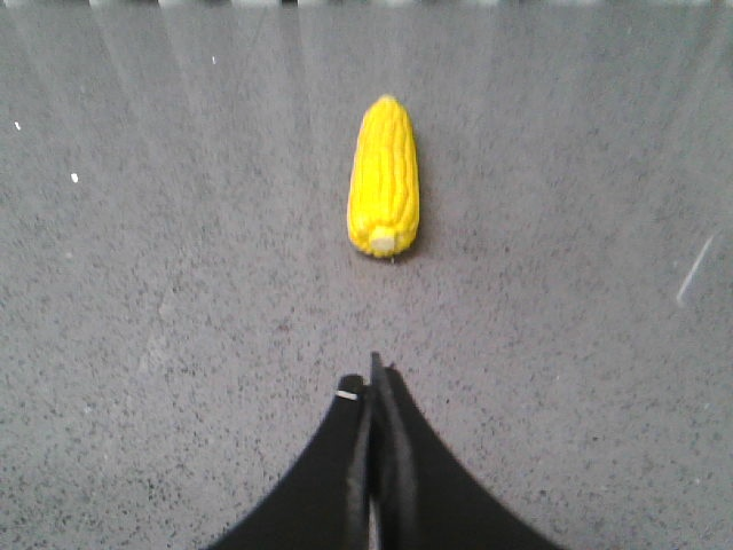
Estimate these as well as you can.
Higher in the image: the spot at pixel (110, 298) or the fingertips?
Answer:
the spot at pixel (110, 298)
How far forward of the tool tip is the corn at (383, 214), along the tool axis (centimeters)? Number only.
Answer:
26.1
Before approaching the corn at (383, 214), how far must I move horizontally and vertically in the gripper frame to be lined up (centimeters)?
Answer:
right: 0.8, then down: 3.1
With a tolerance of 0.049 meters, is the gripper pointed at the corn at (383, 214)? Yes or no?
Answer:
yes
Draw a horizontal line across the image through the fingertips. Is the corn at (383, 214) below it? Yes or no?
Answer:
no
